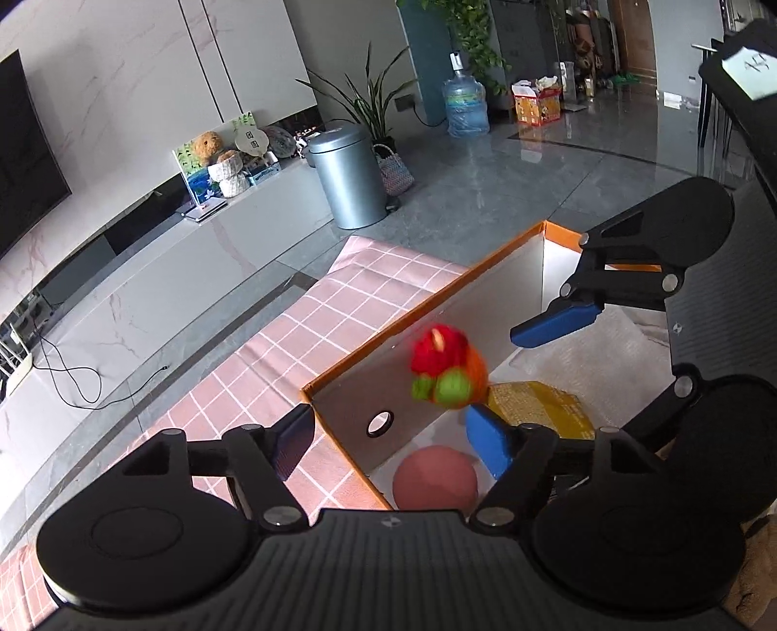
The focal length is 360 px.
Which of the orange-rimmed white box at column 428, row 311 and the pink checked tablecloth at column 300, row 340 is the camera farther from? The pink checked tablecloth.
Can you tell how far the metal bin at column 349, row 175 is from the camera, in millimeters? 1279mm.
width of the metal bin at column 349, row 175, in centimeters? 23.0cm.
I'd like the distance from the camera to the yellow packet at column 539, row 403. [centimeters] 19.2cm.
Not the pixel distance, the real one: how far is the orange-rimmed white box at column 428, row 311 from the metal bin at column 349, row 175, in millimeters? 1229mm.
